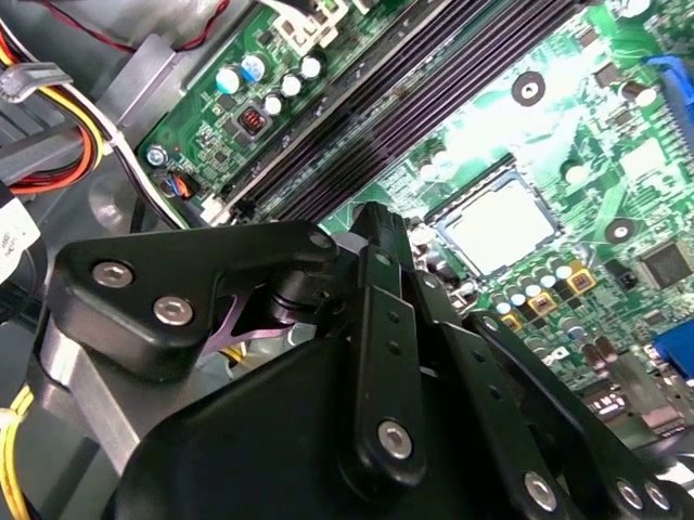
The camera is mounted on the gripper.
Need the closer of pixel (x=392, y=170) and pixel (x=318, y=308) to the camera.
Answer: pixel (x=318, y=308)
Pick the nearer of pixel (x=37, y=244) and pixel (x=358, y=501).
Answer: pixel (x=358, y=501)
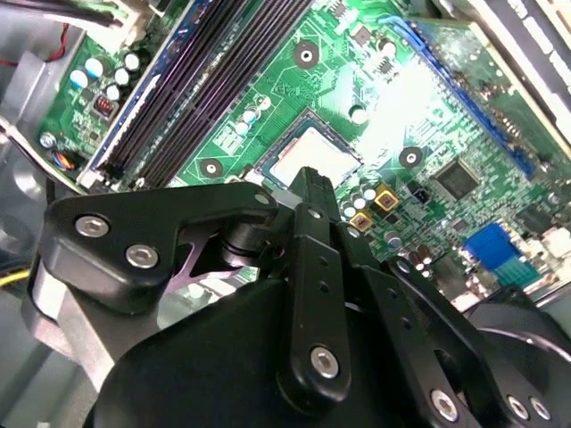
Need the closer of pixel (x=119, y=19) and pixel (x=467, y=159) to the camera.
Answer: pixel (x=119, y=19)
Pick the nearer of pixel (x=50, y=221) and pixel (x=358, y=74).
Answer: pixel (x=50, y=221)
